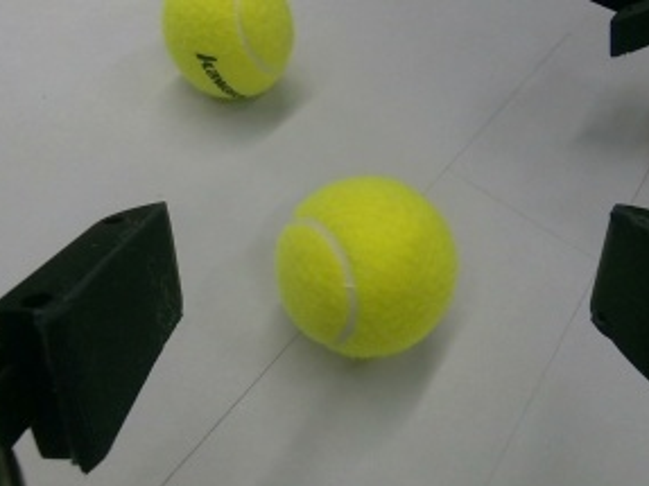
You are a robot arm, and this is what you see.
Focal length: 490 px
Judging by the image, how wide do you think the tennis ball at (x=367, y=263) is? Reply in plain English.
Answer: The physical width of the tennis ball at (x=367, y=263) comes out to 61 millimeters.
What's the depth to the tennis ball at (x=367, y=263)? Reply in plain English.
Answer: By my estimate, the tennis ball at (x=367, y=263) is 154 millimeters from the camera.
